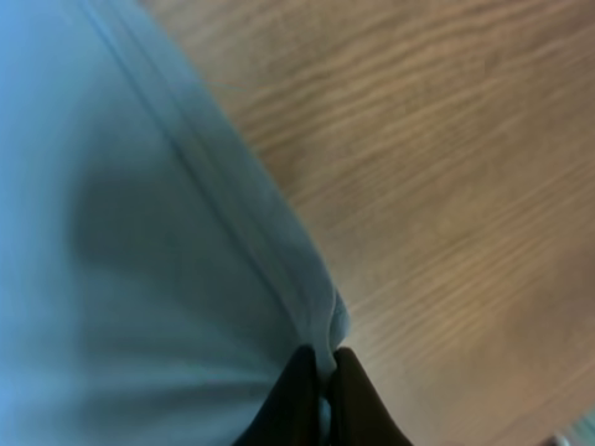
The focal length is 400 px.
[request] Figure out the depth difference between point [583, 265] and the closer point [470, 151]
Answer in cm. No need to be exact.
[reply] 6 cm
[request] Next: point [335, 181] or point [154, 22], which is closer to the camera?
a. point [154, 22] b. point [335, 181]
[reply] a
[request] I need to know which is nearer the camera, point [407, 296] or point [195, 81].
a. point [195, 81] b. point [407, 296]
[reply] a
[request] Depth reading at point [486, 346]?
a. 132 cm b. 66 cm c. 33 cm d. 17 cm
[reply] c
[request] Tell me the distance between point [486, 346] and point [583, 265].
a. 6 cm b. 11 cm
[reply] b
